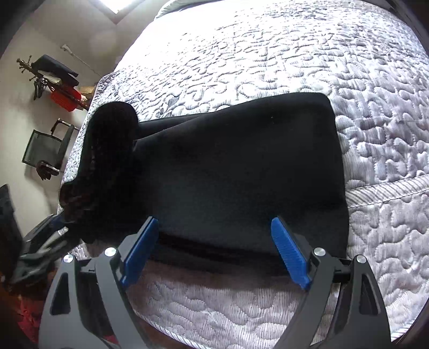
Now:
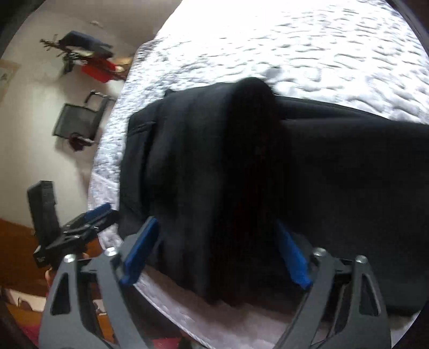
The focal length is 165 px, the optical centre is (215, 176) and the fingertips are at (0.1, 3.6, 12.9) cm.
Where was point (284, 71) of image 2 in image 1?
[180, 98]
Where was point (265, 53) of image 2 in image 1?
[174, 85]
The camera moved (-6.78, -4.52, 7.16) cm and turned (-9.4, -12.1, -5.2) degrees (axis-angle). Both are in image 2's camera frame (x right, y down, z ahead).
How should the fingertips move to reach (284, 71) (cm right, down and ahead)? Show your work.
Match in image 1: (180, 98)
Lens distortion: too large to triangulate
Depth ≈ 14.0 cm
Right of the camera ≈ 7.4 cm
Down from the camera ≈ -11.3 cm
Offset = (right, down, depth) - fingertips = (7.4, -11.3, 14.0) - (0.1, 3.6, 12.9) = (7.3, -14.9, 1.1) cm
Between the fingers? no
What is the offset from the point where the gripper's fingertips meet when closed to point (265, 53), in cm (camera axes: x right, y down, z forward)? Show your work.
Match in image 1: (174, 85)
Lens distortion: too large to triangulate
Depth ≈ 15.9 cm
Right of the camera ≈ 6.3 cm
Down from the camera ≈ -15.7 cm
Offset = (right, down, depth) - fingertips = (6.3, -15.7, 15.9) - (0.1, 3.6, 12.9) = (6.2, -19.3, 3.0) cm
Between the fingers? no
